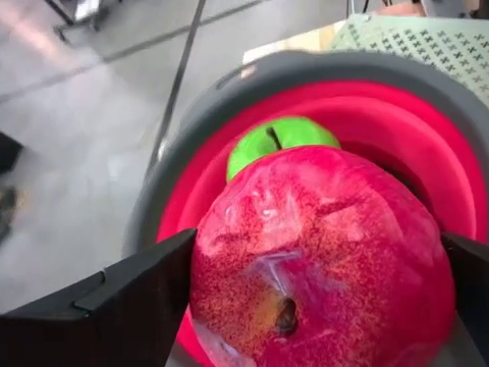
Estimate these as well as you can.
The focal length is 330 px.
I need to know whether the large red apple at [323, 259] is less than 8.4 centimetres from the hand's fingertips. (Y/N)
Y
